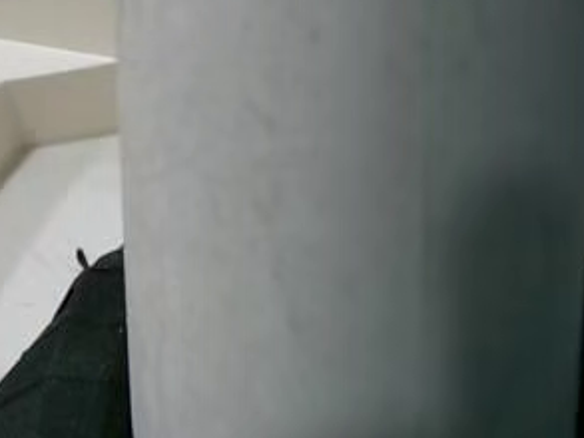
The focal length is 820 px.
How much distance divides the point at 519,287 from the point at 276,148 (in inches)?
0.81

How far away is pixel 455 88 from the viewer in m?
0.06

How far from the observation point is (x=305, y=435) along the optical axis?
2.35 inches

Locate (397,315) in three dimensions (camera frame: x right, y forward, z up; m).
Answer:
(0.007, 0.058, -0.007)

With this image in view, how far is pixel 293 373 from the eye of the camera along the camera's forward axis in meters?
0.06

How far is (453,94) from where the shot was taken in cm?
5.5

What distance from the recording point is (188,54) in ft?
0.19

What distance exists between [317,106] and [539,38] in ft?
0.06

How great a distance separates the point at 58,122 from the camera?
0.35 m

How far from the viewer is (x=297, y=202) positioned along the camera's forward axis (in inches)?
2.21

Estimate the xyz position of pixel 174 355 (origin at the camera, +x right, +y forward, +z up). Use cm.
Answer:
(-0.9, 6.2, -1.0)

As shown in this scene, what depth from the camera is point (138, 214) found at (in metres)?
0.06

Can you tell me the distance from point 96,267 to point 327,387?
34 millimetres

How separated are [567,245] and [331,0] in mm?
26

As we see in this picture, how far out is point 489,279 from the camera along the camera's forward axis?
59mm

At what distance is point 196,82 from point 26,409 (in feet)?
0.10

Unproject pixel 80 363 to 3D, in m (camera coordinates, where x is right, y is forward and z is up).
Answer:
(-0.018, 0.071, -0.012)
